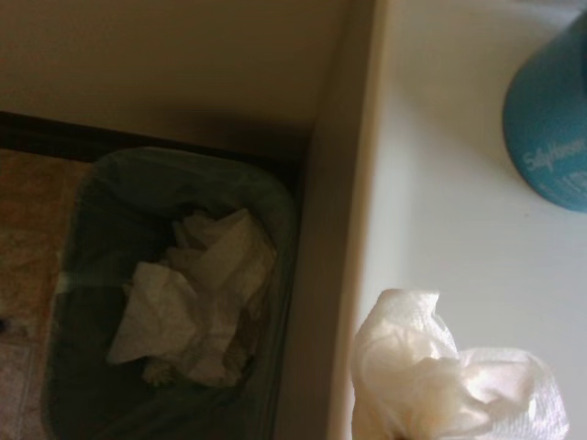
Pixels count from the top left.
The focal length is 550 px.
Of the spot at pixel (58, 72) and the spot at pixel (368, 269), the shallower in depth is the spot at pixel (368, 269).
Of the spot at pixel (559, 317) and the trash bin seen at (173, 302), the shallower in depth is the spot at pixel (559, 317).
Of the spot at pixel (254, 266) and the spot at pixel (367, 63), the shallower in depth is the spot at pixel (367, 63).
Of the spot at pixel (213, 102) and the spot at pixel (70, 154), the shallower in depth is the spot at pixel (213, 102).
